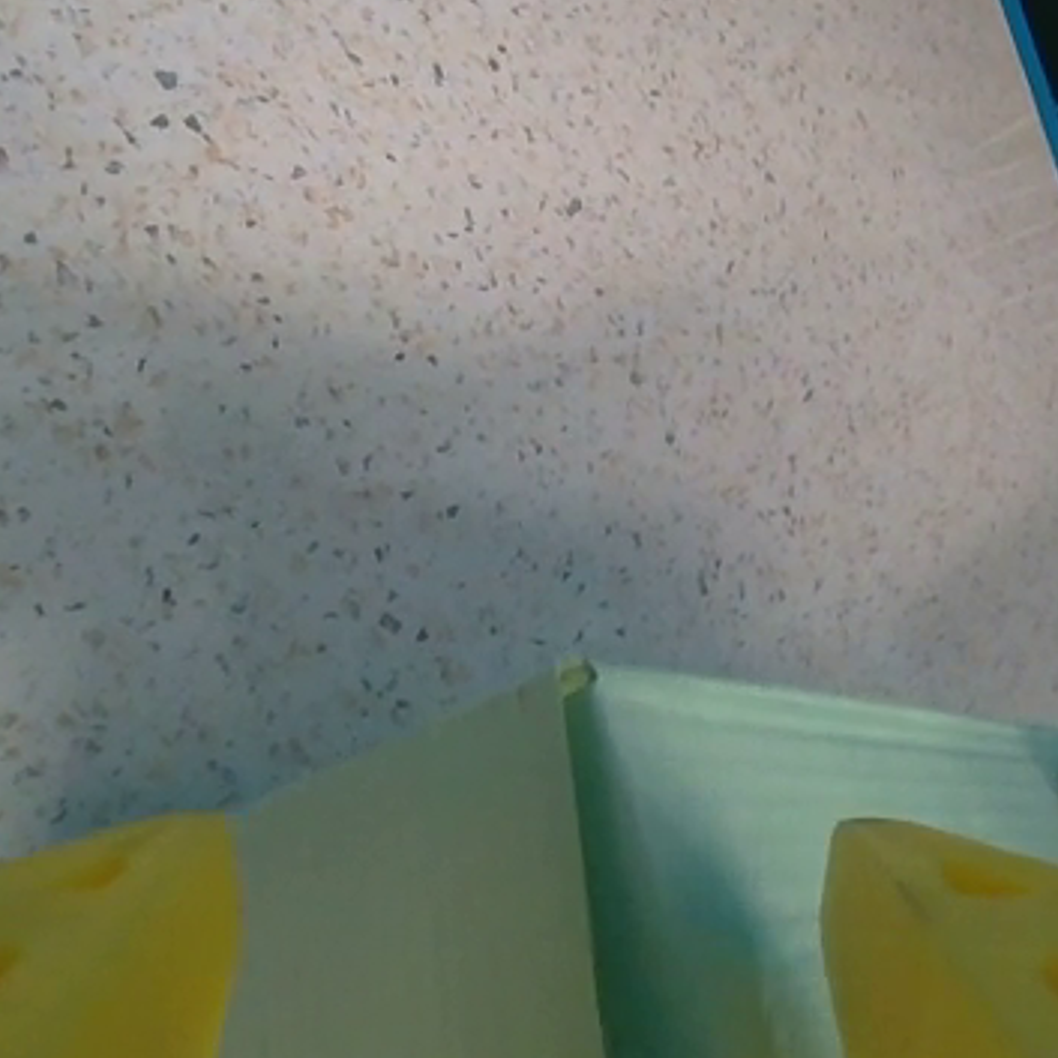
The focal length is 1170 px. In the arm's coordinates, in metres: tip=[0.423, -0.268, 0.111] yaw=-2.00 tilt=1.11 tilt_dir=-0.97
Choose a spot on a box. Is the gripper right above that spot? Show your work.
Box: at (424, 930)
Going straight down, the gripper lands at: (528, 876)
Offset right in the image ≈ 0.003 m
Offset up in the image ≈ -0.004 m
Image right, in the arm's axes = (cos(yaw), sin(yaw)) = (cos(-2.00), sin(-2.00)) = (-0.416, -0.909)
Image up, in the arm's axes = (-sin(yaw), cos(yaw)) = (0.909, -0.416)
Move = offset right × image right + offset up × image up = 0.003 × (-0.416, -0.909) + (-0.004) × (0.909, -0.416) = (-0.005, -0.001) m
Target = tip + move = (0.423, -0.268) + (-0.005, -0.001) = (0.418, -0.269) m
Length of the move = √((-0.005)² + (-0.001)²) = 0.005 m
Lined up (within 0.02 m)? 0.005 < 0.02, so yes
